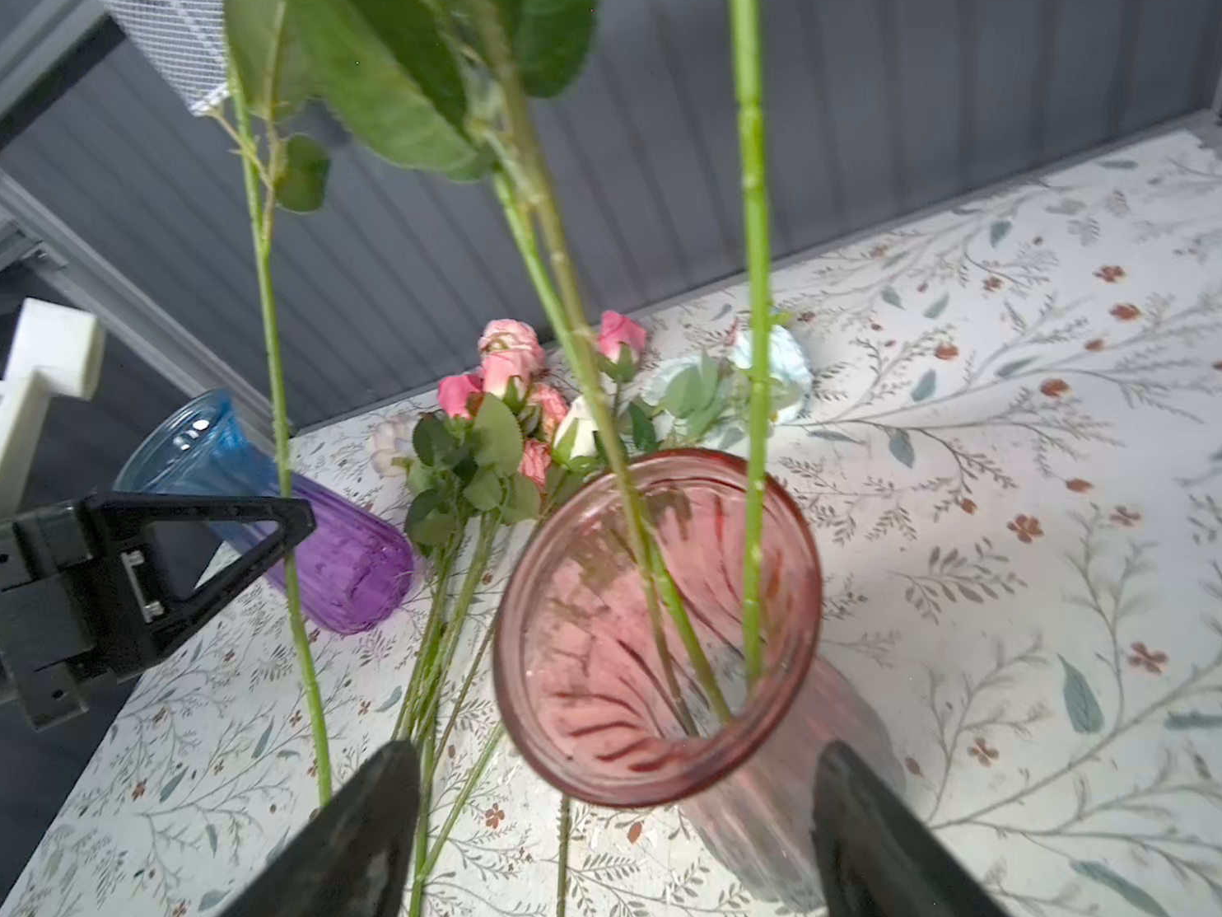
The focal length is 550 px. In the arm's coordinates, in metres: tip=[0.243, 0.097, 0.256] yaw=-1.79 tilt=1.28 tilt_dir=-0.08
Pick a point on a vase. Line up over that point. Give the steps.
Vase: pixel (591, 711)
Where the gripper would land: (680, 824)
Offset right in the picture ≈ -0.033 m
Offset up in the picture ≈ 0.036 m
Picture right, in the arm's axes = (cos(yaw), sin(yaw)) = (cos(-1.79), sin(-1.79)) = (-0.217, -0.976)
Picture up, in the arm's axes = (-sin(yaw), cos(yaw)) = (0.976, -0.217)
Move = offset right × picture right + offset up × picture up = -0.033 × (-0.217, -0.976) + 0.036 × (0.976, -0.217) = (0.042, 0.024) m
Target = tip + move = (0.243, 0.097) + (0.042, 0.024) = (0.285, 0.121) m
Distance to move = √(0.042² + 0.024²) = 0.048 m
Lined up already (within 0.02 m)? 0.048 ≥ 0.02, so no
